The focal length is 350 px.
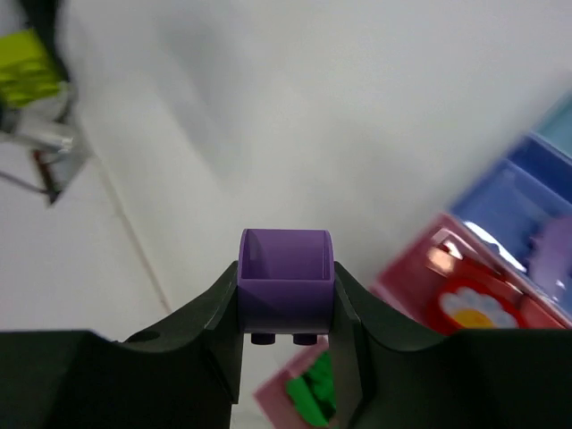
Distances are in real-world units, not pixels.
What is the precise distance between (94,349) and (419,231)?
12.65 inches

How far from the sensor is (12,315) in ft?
1.968

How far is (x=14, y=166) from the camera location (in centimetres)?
66.1

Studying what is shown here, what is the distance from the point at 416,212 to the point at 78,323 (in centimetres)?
50.3

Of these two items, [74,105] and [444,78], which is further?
[74,105]

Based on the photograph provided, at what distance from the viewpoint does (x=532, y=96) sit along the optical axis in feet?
0.979

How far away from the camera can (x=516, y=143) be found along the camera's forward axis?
11.79 inches

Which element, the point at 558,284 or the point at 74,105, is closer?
the point at 558,284

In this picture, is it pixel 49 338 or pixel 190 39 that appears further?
pixel 190 39

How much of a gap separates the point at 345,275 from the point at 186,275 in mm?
358

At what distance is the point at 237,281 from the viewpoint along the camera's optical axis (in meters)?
0.118

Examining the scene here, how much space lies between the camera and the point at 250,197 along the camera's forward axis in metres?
0.415

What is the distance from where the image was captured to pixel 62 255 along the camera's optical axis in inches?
22.02

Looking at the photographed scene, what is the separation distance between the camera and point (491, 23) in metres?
0.320

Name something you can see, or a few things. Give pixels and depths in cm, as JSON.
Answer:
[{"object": "purple brick", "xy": [286, 268], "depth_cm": 12.7}]

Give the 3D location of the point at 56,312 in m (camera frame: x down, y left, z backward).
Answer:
(0.147, 0.370, -0.546)

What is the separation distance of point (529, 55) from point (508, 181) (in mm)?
114

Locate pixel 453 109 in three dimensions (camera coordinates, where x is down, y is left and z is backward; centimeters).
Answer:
(-10.2, -15.0, -32.6)
